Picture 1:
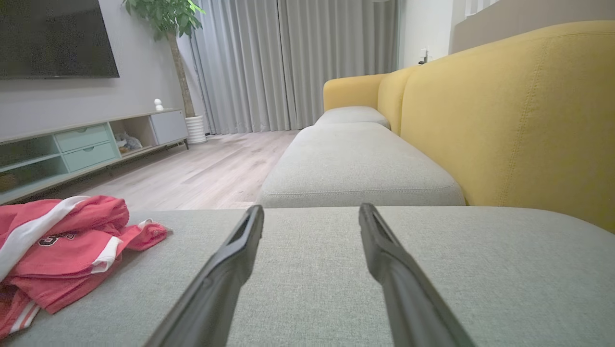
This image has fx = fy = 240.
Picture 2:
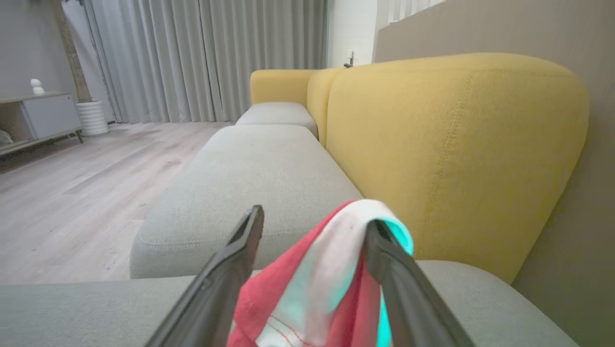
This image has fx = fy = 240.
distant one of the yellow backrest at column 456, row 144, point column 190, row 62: point column 190, row 62
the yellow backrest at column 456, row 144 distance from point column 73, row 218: 1.60 m
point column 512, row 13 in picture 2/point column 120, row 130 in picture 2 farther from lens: point column 120, row 130 in picture 2
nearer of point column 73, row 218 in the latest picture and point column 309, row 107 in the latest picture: point column 73, row 218 in the latest picture
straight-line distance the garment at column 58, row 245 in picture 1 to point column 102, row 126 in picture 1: 2.22 m
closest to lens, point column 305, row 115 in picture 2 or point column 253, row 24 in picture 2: point column 305, row 115 in picture 2
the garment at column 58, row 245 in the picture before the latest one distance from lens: 0.29 m
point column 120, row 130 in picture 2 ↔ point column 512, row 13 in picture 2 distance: 3.62 m
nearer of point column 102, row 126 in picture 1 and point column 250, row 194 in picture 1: point column 250, row 194 in picture 1
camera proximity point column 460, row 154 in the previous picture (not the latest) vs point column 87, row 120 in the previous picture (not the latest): point column 460, row 154 in the previous picture (not the latest)
